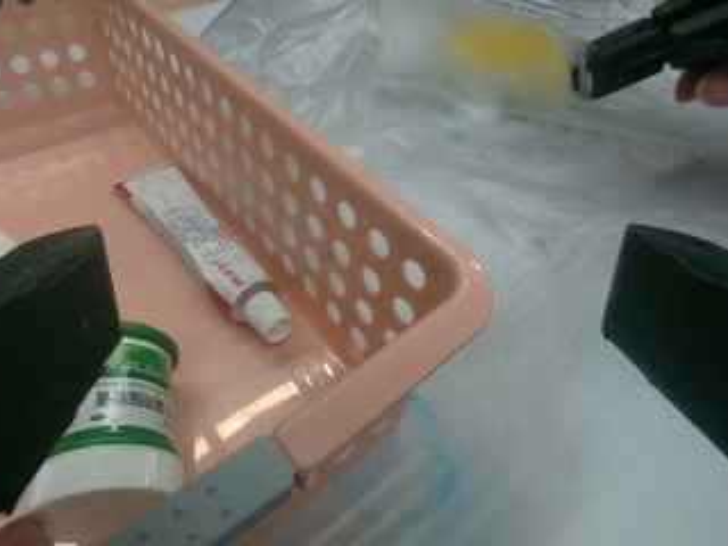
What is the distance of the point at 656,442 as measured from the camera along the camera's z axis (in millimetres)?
188

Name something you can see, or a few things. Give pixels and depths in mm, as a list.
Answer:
- bottle (121,419): 136 mm

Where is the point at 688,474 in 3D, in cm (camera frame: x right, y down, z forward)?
(11.5, 7.2, 18.1)

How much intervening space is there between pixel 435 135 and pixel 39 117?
234 mm

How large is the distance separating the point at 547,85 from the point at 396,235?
0.290 m

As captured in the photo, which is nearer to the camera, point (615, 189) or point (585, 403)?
point (585, 403)

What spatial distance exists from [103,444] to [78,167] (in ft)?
0.609

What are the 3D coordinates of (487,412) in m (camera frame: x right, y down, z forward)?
(0.047, 0.053, 0.190)

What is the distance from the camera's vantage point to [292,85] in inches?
13.22

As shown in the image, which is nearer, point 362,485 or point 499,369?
point 362,485

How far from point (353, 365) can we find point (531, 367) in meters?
0.074

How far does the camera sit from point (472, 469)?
0.175 m

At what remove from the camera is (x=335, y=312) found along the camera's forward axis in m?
0.185

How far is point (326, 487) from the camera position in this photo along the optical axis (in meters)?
0.165

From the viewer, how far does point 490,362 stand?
20.5cm

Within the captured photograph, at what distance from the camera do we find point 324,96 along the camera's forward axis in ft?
1.078

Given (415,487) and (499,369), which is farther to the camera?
(499,369)

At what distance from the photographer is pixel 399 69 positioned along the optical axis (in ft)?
1.195
